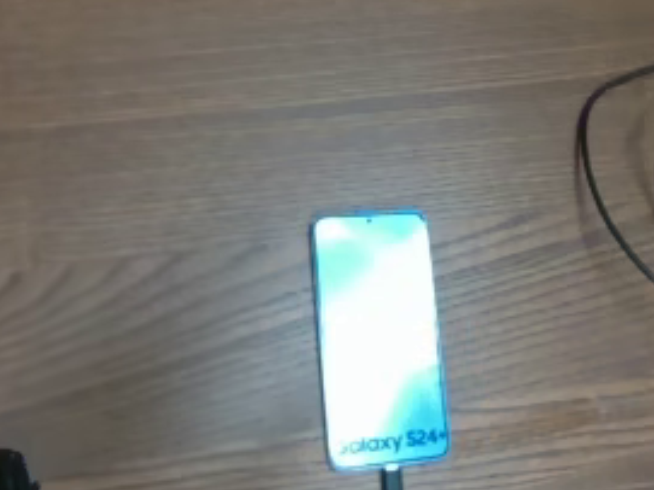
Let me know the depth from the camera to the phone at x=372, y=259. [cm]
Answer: 50.7 centimeters
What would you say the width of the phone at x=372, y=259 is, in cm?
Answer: 7.5 centimeters
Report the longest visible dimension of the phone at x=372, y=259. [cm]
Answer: 15.9 centimeters
